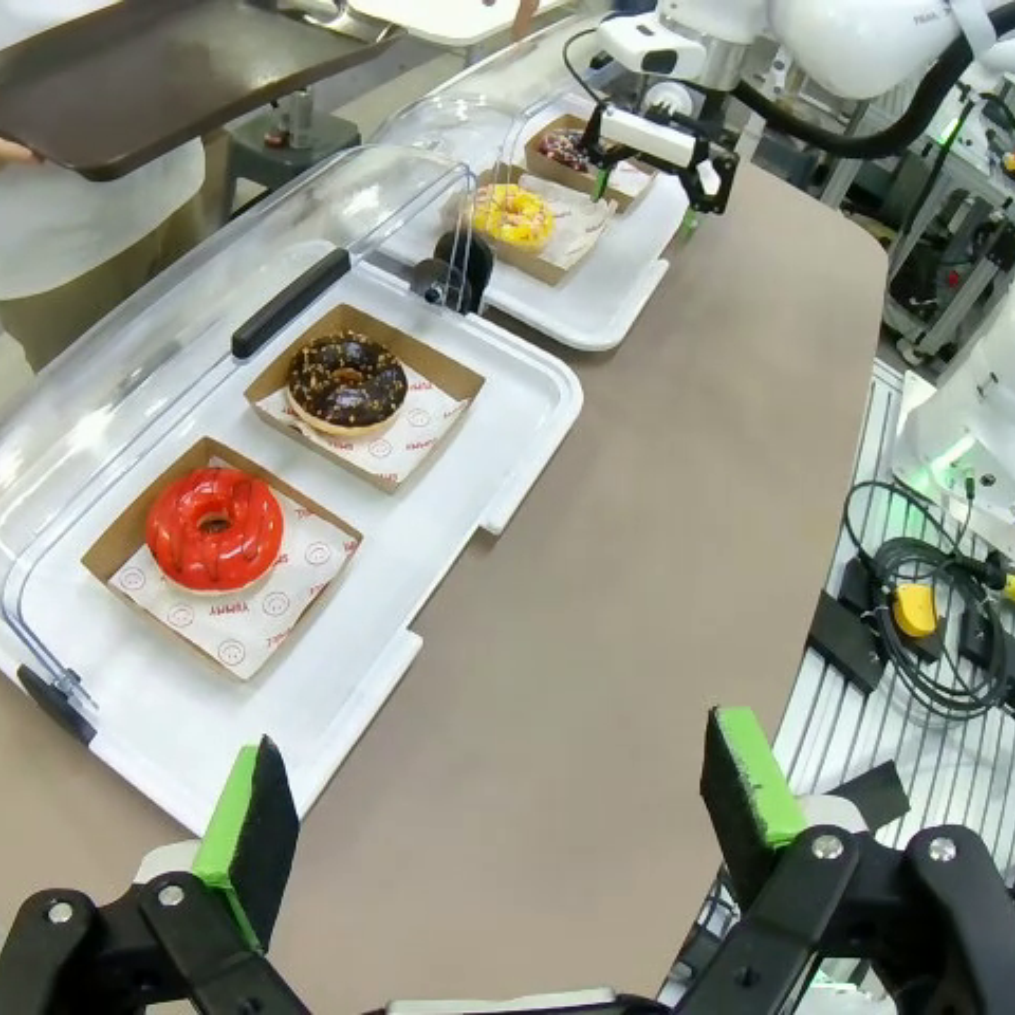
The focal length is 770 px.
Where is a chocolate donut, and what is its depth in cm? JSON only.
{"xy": [347, 381], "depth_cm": 57.7}
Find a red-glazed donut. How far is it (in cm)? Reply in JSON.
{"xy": [214, 523], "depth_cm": 49.8}
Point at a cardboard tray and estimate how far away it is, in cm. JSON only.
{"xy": [455, 379], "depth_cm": 60.7}
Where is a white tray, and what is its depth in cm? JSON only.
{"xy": [172, 720], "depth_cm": 45.1}
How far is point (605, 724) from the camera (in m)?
0.50
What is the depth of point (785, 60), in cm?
166.2
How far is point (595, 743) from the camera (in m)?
0.49
